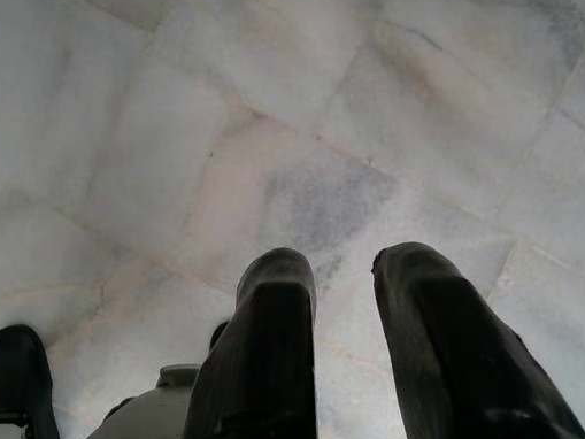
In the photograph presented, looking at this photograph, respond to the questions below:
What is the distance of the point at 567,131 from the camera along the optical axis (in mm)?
680

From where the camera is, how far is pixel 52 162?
0.656 m

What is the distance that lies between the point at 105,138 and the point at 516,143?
0.602 meters

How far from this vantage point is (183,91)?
0.670 m

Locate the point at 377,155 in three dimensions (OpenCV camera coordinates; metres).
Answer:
(0.123, -0.092, 0.668)

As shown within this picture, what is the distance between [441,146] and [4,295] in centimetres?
66.6

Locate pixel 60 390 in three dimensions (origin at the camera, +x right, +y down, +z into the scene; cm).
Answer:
(-32.6, 24.0, 63.0)

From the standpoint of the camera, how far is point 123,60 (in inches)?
26.42

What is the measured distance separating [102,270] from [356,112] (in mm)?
432

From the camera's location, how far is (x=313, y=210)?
66.0 centimetres

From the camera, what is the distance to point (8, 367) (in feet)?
1.984

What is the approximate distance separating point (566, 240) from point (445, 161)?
0.680 ft

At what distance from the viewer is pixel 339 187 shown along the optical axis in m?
0.664

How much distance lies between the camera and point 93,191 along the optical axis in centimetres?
65.4

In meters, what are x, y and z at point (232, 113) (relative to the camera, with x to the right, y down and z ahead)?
(-0.088, -0.156, 0.669)

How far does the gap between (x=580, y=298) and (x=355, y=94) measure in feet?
1.428

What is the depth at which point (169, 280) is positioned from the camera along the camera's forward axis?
64.7cm

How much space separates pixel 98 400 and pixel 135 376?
61 mm
